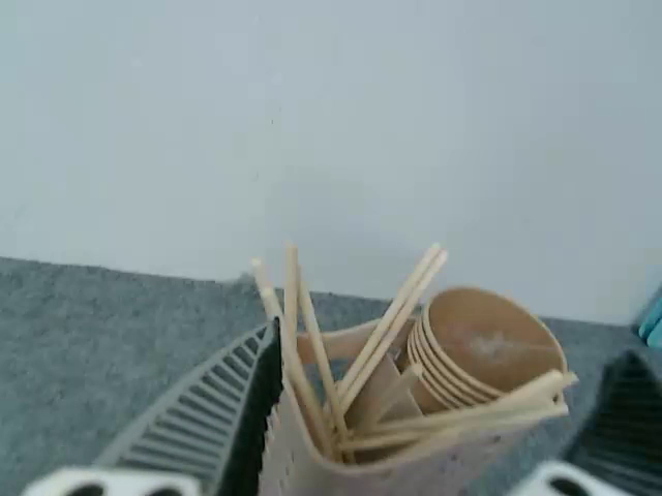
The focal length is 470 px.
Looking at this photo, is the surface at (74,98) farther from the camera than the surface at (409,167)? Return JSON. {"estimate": false}
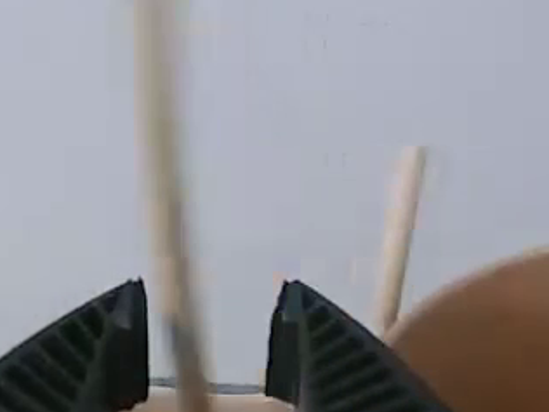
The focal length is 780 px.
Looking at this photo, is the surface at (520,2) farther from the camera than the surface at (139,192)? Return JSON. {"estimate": false}
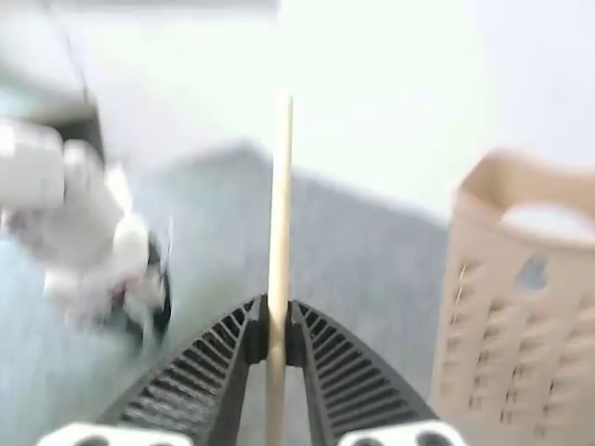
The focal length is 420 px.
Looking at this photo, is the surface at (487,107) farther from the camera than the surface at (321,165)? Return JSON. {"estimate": false}
